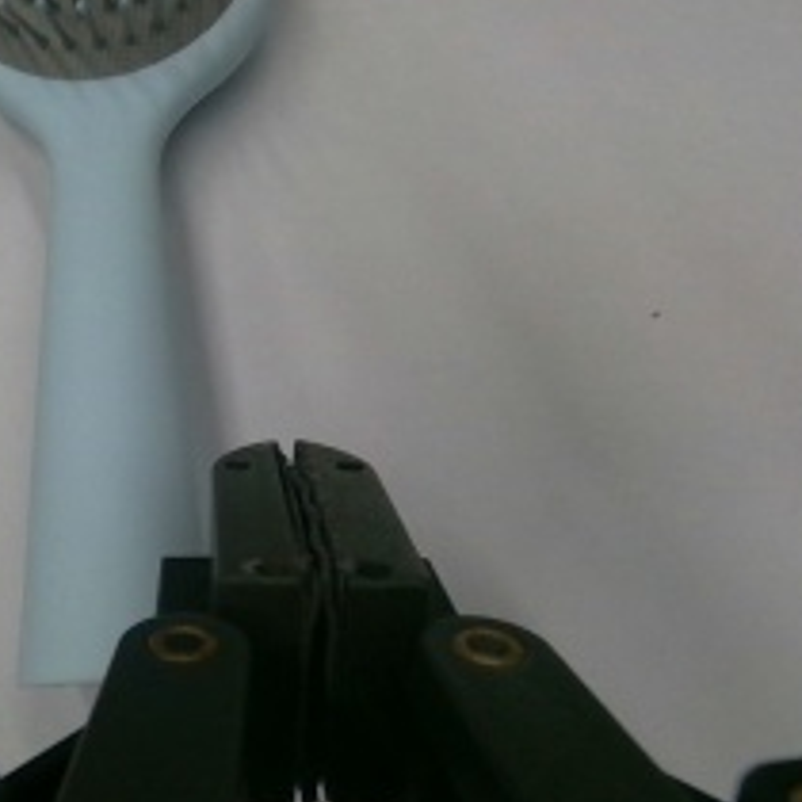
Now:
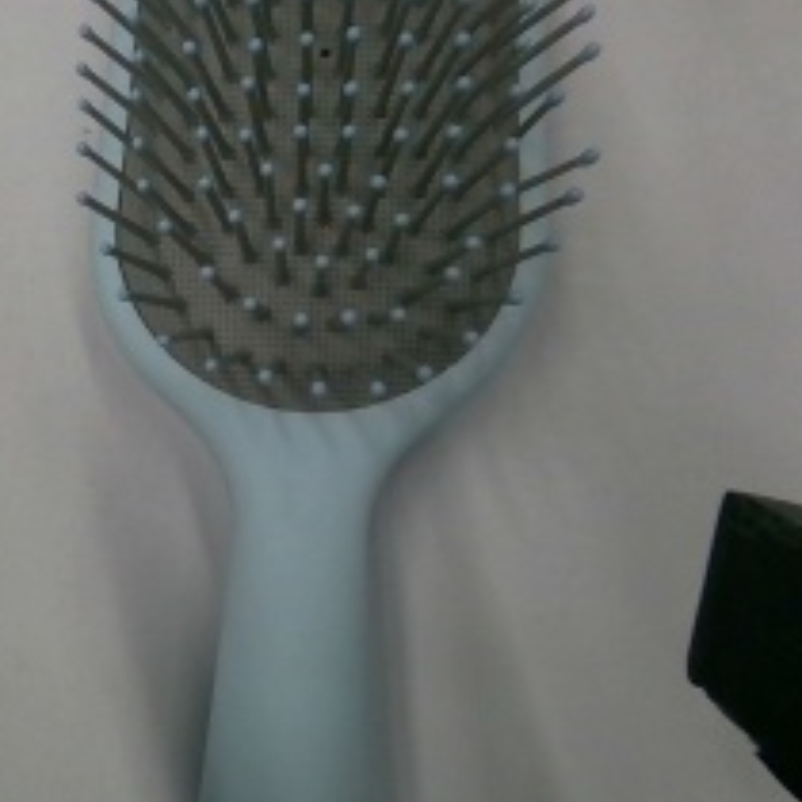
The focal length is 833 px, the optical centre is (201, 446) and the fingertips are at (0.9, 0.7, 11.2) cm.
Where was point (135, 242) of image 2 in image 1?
out of view
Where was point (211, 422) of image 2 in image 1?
[25, 102]
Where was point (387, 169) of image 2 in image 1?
out of view
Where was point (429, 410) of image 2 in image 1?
[193, 67]
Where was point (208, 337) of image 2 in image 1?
[14, 32]
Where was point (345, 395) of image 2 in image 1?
[126, 63]
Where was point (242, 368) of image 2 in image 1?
[43, 53]
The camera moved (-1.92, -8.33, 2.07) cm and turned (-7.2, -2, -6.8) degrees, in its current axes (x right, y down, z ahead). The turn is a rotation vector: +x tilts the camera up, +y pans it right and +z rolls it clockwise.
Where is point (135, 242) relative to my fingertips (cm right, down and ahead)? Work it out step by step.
Match in image 1: out of view, so can't triangulate
Depth by eye ≈ 12.6 cm
Right of the camera = (x − centre x) × depth ÷ focal length = (135 − 201) × 12.6 ÷ 833 = -1.0 cm
Down from the camera = (y − centre y) × depth ÷ focal length = (242 − 446) × 12.6 ÷ 833 = -3.1 cm
From the fingertips = (right, down, depth) − fingertips = (-1.0, -3.1, 12.6) − (0.9, 0.7, 11.2) = (-1.9, -3.8, 1.4) cm
Between the fingers? no
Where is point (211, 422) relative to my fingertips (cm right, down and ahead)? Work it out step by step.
Match in image 1: (25, 102)
Lens distortion: small
Corrected for the turn = (25, 102) rotated by (7.2, 2, 6.8) degrees = (96, -43)
Disparity in y = -43 − 422 = -465 px
Pixels from centre = -43 − 446 = -489 px
Depth = (focal length × move down − pixels from centre × move ahead) ÷ disparity = (833 × (-8.33) − (-489) × 2.07) ÷ (-465) = (-6938.89 − (-1012.23)) ÷ (-465) = -5926.66 ÷ (-465) = 12.7 cm
Right of the camera = (x − centre x) × depth ÷ focal length = (211 − 201) × 12.7 ÷ 833 = 0.2 cm
Down from the camera = (y − centre y) × depth ÷ focal length = (422 − 446) × 12.7 ÷ 833 = -0.4 cm
From the fingertips = (right, down, depth) − fingertips = (0.2, -0.4, 12.7) − (0.9, 0.7, 11.2) = (-0.7, -1.1, 1.5) cm
Between the fingers? no
